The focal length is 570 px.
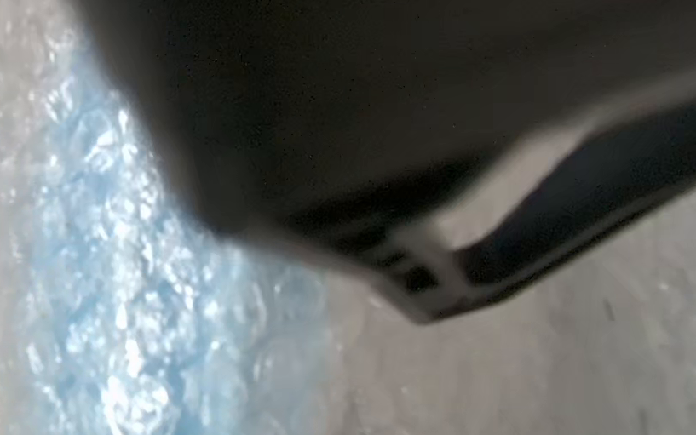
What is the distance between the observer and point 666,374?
0.549 ft

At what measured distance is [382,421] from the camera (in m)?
0.140

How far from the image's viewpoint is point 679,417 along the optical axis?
6.50 inches

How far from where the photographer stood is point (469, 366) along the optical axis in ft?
0.496

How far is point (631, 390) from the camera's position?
0.163m

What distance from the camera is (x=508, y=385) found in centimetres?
15.3

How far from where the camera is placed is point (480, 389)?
150mm

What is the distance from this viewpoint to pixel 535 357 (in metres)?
0.157
